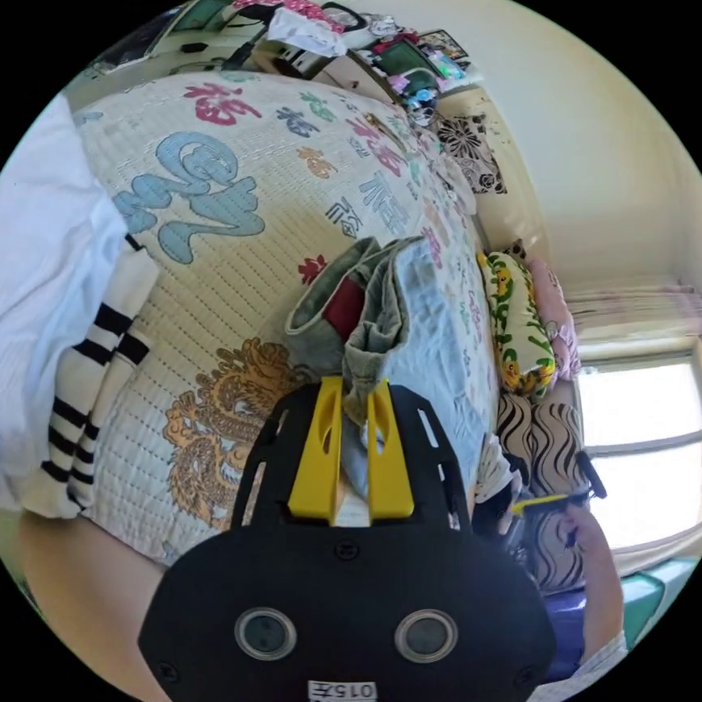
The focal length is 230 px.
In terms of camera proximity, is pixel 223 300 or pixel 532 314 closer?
pixel 223 300

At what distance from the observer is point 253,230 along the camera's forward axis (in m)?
0.208

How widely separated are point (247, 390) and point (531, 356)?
1401 mm

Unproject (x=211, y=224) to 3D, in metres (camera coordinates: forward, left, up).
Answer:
(0.175, 0.132, 0.123)

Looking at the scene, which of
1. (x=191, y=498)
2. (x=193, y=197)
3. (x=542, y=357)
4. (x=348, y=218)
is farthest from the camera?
(x=542, y=357)

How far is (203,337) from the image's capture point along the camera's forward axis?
0.537ft

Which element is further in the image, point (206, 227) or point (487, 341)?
point (487, 341)

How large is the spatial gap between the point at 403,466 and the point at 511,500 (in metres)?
0.983

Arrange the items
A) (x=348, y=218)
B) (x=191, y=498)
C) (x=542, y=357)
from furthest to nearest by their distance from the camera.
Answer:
1. (x=542, y=357)
2. (x=348, y=218)
3. (x=191, y=498)

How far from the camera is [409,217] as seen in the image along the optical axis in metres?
0.512

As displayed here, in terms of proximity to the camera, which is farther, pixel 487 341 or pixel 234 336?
pixel 487 341

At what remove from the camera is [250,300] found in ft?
0.651

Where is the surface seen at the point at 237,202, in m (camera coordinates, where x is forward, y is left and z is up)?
(0.195, 0.119, 0.159)

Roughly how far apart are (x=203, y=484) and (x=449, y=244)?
94.7 centimetres

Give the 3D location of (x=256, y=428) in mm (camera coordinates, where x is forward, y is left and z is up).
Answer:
(184, 84, -67)

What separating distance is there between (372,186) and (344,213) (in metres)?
0.163

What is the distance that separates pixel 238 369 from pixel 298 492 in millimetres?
149

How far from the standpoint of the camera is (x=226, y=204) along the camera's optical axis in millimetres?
187

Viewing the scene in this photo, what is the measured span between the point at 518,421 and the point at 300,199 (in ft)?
4.863

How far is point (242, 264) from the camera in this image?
19.6cm

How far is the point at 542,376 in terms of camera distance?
1.101m

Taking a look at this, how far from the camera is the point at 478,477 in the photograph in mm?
712

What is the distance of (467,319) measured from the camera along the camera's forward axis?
0.728m
